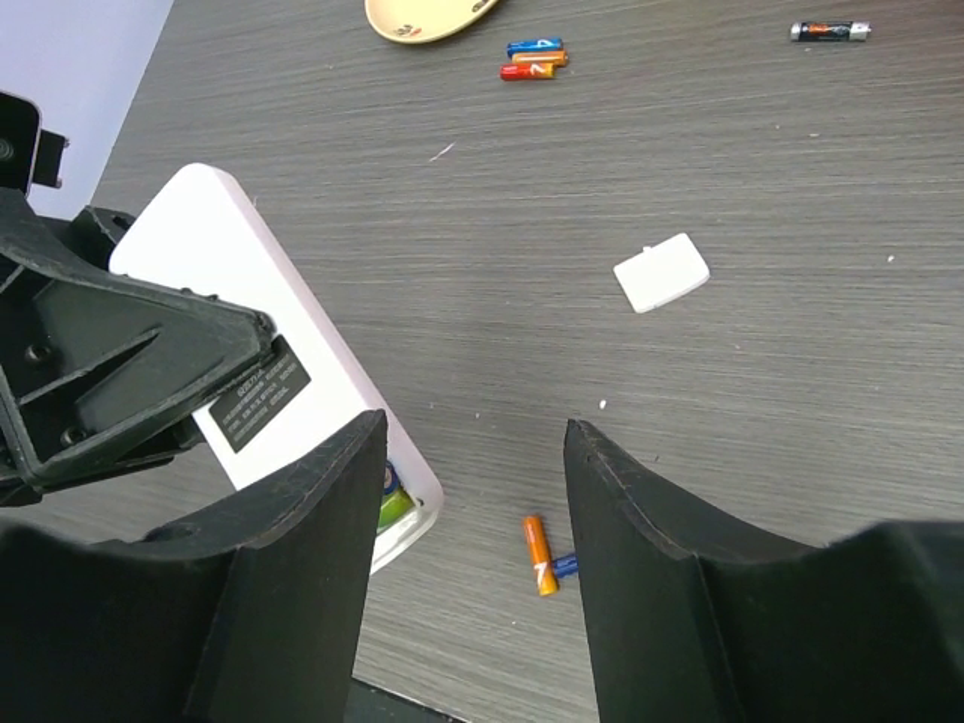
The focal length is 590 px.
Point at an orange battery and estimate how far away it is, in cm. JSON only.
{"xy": [533, 530], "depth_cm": 33.3}
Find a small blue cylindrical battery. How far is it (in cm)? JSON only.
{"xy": [564, 565], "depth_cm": 32.2}
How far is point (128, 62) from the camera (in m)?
0.70
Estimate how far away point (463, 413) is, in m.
0.38
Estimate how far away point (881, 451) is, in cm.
28.9
